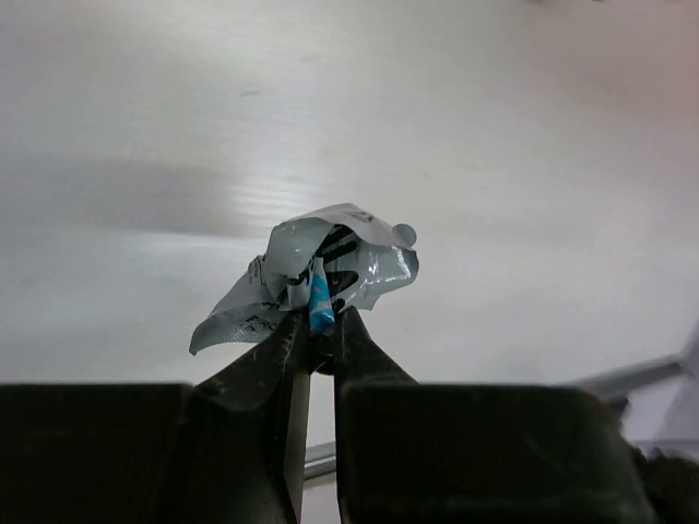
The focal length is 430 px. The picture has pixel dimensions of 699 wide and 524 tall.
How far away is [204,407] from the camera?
41 mm

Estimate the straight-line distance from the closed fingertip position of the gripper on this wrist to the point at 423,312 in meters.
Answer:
0.16

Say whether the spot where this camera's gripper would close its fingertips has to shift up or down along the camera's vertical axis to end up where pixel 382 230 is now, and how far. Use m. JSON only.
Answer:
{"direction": "up", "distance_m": 0.029}

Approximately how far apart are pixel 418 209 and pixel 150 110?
0.504ft

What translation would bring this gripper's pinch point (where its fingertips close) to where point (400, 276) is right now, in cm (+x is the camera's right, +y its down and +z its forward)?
(2.4, -1.3, -1.0)

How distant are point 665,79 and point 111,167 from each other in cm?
38.0

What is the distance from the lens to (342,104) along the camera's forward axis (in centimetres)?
20.7

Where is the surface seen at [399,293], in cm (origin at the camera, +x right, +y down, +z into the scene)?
(3.8, 1.8, 27.9)

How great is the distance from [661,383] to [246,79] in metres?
0.70

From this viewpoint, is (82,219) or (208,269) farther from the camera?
(208,269)

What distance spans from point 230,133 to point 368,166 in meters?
0.07

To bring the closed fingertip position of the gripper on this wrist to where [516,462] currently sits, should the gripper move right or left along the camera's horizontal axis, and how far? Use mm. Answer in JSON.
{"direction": "right", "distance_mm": 18}

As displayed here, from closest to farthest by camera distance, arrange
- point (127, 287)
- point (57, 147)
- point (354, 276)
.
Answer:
point (354, 276) < point (57, 147) < point (127, 287)

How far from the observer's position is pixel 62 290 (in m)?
0.18

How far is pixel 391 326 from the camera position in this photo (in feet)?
0.95

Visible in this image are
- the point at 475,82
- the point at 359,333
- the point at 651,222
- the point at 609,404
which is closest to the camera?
the point at 359,333

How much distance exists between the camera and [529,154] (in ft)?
0.93

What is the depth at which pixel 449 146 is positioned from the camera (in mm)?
248

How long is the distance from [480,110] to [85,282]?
0.22 meters

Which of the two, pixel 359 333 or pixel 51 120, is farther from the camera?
pixel 51 120

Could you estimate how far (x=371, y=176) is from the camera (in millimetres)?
232

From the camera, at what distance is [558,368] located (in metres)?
0.43

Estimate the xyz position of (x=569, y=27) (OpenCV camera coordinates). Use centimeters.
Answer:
(13.6, -14.2, 25.3)

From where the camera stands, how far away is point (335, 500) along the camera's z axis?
0.34m

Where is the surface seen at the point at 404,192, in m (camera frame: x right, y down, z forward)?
(0.037, -0.042, 0.248)

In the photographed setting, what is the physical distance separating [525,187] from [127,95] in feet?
0.81

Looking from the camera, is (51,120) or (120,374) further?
(120,374)
